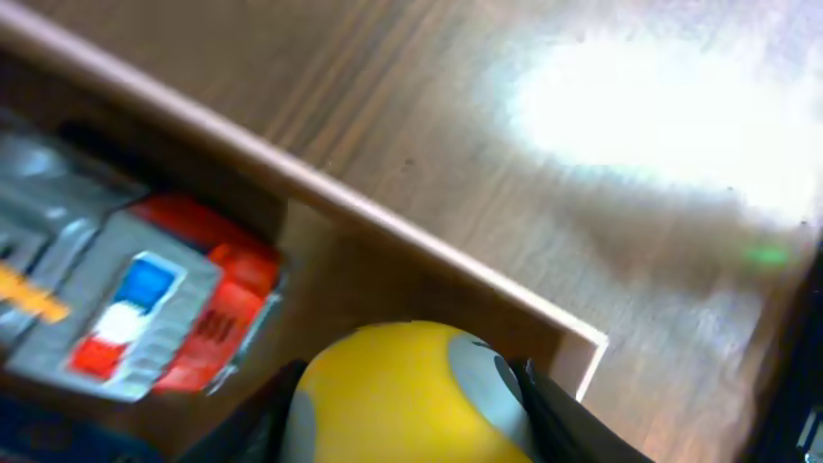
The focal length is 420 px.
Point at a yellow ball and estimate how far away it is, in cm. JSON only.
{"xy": [405, 385], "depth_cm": 7.2}
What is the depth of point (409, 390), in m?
0.071
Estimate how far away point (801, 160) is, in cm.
27.4
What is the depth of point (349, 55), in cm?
18.2
